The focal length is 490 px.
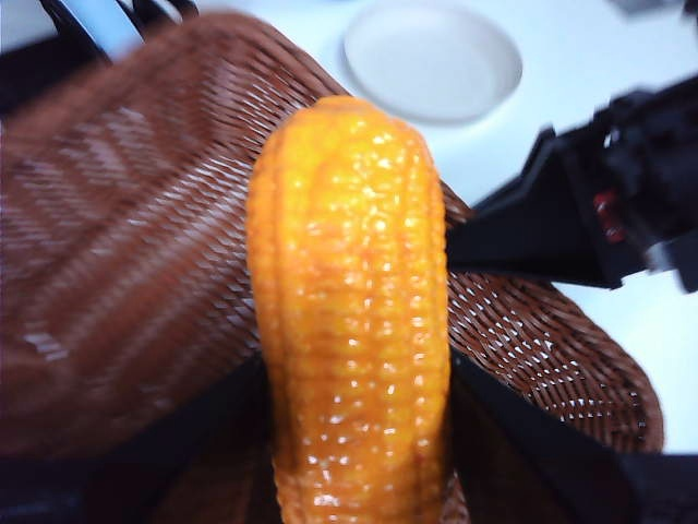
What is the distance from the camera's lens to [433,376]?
0.353ft

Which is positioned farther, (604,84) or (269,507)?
(604,84)

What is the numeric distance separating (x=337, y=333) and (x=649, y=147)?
138mm

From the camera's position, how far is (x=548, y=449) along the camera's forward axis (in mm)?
81

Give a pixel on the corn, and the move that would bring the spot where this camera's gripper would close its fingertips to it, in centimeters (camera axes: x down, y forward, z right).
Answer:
(349, 317), offset (-1.6, -3.2, -0.1)

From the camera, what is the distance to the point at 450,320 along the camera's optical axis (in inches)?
11.23

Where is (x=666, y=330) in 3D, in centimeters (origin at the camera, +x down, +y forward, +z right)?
(5.8, 42.5, 26.4)

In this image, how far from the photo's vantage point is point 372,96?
523mm

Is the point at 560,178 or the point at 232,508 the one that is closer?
the point at 232,508

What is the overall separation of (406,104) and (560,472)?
486mm

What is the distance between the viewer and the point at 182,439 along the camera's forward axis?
0.09m

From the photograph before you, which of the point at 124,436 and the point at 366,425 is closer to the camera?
the point at 366,425

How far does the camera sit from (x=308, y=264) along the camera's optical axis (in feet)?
0.33

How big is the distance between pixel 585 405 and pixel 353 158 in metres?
0.21

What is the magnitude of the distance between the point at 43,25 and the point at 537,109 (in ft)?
1.76

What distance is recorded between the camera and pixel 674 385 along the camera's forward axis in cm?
39.9

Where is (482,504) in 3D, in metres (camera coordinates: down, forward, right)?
(0.049, 0.100, 0.025)

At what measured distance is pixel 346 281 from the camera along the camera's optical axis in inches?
3.95
